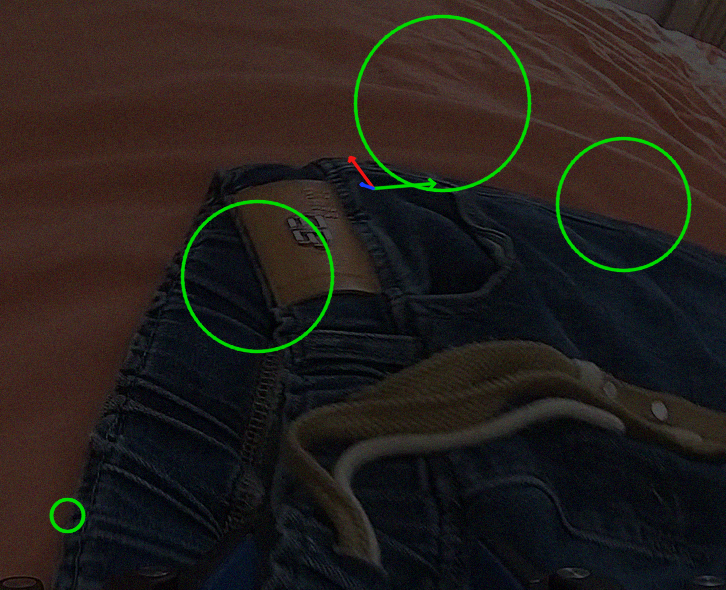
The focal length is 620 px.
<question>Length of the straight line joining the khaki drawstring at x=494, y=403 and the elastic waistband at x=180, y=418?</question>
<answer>Approx. 10.9 centimeters</answer>
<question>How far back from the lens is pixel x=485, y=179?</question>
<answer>Approx. 39.0 centimeters</answer>
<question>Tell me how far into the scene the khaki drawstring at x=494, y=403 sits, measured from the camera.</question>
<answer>Approx. 21.4 centimeters</answer>
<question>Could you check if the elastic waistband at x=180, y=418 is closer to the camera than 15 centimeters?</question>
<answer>No</answer>
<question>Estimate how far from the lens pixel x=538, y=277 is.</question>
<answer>Approx. 29.6 centimeters</answer>
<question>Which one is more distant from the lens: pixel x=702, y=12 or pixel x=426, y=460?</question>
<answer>Pixel x=702, y=12</answer>
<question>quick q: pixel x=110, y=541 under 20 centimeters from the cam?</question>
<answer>Yes</answer>
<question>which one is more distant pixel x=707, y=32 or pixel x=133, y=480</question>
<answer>Pixel x=707, y=32</answer>
